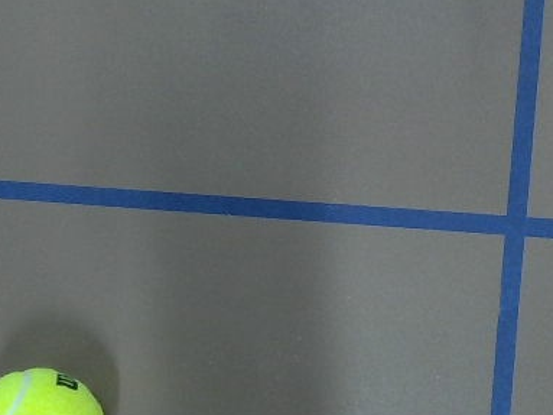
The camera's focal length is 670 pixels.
Depth reading at the point at 7,7? A rough figure will do. Use a full sentence. Judging by eye, the point at 7,7 is 14 inches from the camera.
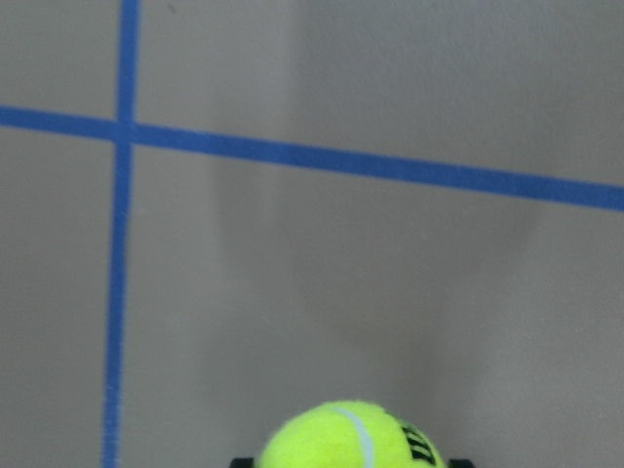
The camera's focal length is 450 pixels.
Depth reading at the point at 278,370? A rough figure will do. Use a full sentence. Judging by eye, the point at 278,370 is 8 inches from the camera.
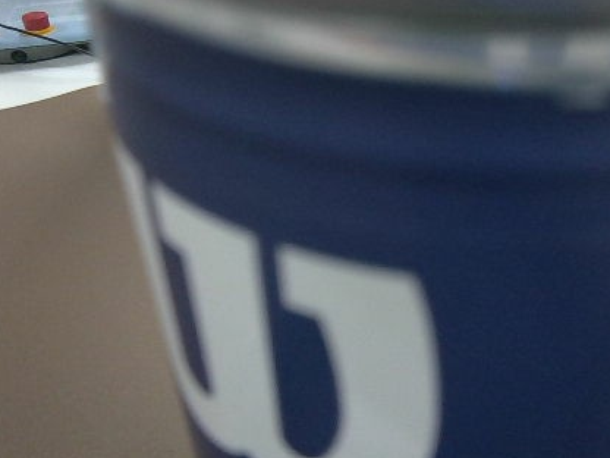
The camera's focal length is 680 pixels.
Depth reading at the point at 157,420? A rough figure will do. Use a full sentence. Judging by eye, the point at 157,420 is 11 inches from the camera.
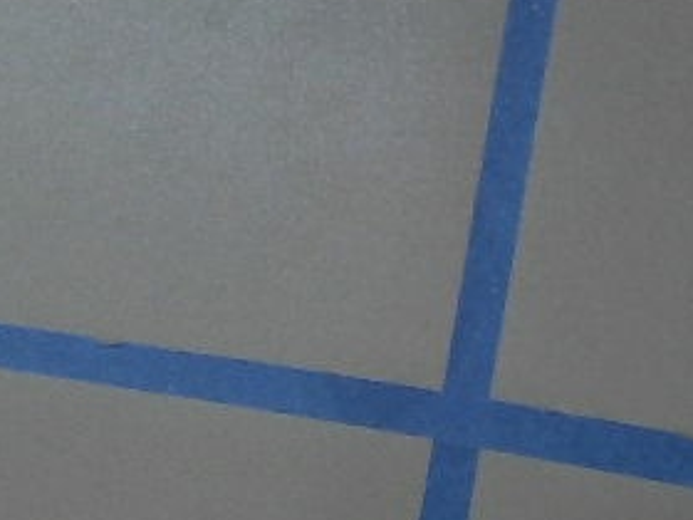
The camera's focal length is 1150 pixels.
Depth reading at the point at 404,489? A rough figure will do. Use a full sentence. Judging by eye, the point at 404,489 is 9 inches from the camera.
